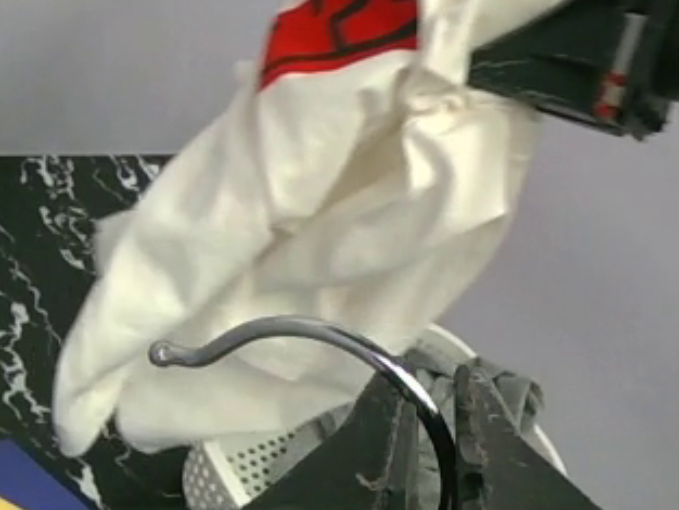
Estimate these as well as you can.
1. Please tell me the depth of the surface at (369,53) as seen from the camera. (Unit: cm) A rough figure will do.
42cm
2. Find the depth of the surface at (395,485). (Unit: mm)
89mm
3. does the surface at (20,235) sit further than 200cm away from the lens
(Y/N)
N
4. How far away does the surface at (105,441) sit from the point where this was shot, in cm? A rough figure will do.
66cm
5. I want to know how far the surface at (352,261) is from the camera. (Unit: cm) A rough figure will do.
44cm
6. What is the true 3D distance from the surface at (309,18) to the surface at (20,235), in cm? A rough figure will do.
45cm
